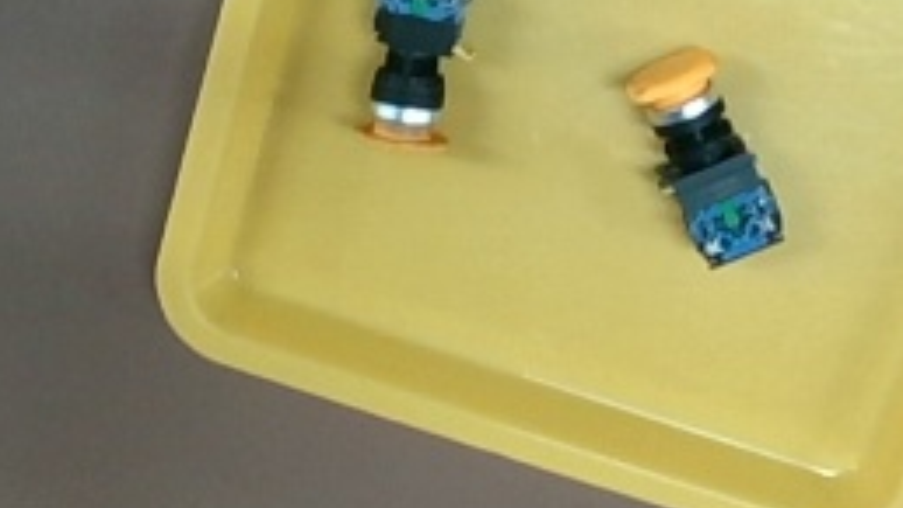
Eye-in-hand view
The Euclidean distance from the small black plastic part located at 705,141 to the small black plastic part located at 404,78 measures 118 mm.
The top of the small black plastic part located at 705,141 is 27 mm above the table.
